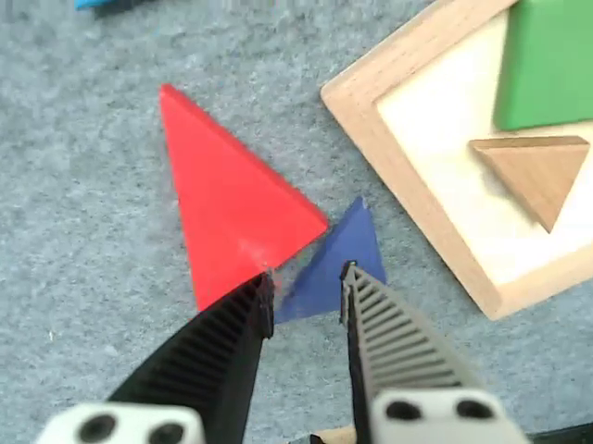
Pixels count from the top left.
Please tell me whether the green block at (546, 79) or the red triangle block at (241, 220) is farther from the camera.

the red triangle block

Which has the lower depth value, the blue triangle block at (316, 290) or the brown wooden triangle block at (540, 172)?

the brown wooden triangle block

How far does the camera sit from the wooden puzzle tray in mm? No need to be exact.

123 mm

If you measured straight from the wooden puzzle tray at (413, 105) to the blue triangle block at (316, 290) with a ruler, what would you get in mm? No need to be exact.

75 mm

